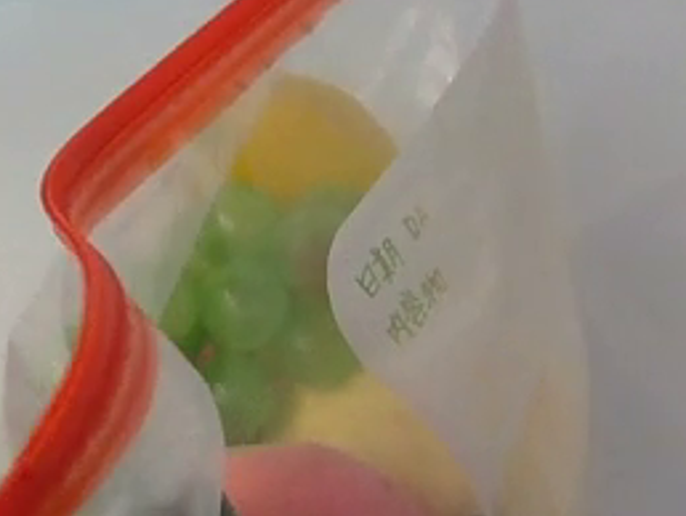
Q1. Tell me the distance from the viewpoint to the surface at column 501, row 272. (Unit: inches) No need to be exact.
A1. approx. 9 in

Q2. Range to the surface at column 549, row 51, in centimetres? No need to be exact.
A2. approx. 49 cm

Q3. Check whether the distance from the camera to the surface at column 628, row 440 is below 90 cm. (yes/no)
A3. yes

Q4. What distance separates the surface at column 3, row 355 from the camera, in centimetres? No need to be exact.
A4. approx. 36 cm

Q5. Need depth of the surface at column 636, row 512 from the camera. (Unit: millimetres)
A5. approx. 362 mm

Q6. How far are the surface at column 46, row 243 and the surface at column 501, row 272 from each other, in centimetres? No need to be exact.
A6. approx. 22 cm

